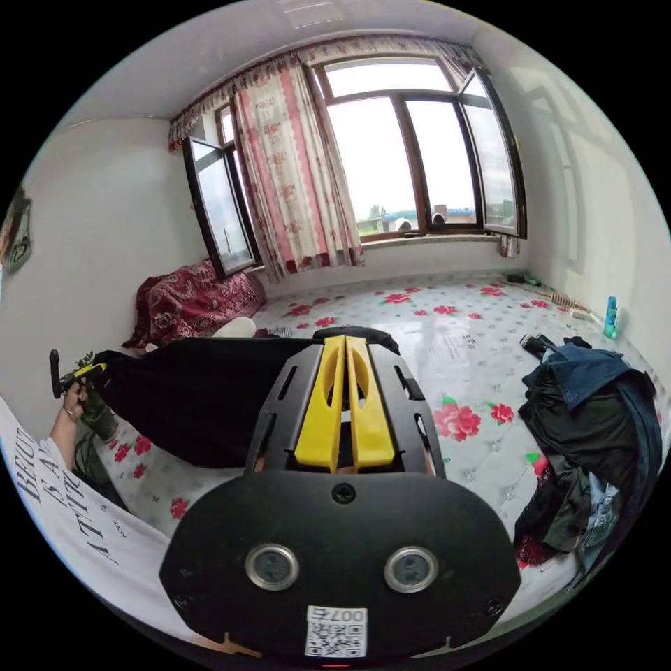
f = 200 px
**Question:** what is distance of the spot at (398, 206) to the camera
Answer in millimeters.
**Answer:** 1424 millimeters, roughly.

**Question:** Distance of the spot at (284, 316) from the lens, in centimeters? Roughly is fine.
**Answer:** It's about 140 centimeters away.

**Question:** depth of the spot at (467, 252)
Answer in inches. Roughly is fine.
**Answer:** 52 inches.

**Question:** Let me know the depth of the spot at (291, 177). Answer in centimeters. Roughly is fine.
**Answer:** Depth: 117 centimeters.

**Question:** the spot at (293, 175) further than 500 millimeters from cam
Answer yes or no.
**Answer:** yes

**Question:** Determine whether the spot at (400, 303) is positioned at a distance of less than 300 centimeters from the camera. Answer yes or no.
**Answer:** yes

